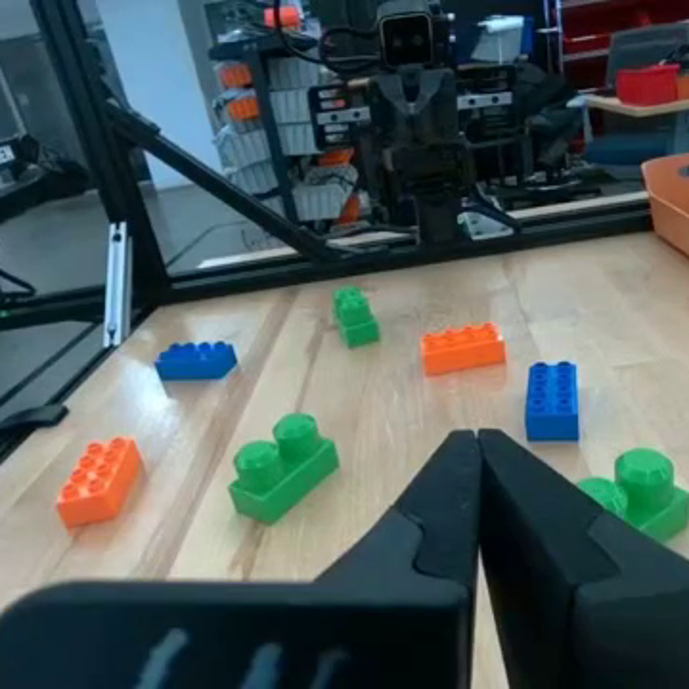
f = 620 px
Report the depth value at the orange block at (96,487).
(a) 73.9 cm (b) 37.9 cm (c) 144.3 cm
(b)
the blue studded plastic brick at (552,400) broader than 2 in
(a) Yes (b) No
(b)
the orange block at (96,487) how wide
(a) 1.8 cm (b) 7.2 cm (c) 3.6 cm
(c)
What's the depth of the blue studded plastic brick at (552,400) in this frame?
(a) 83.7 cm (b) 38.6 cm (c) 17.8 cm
(b)
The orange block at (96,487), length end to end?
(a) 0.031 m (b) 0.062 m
(b)
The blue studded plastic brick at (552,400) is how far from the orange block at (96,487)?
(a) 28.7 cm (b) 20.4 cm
(a)
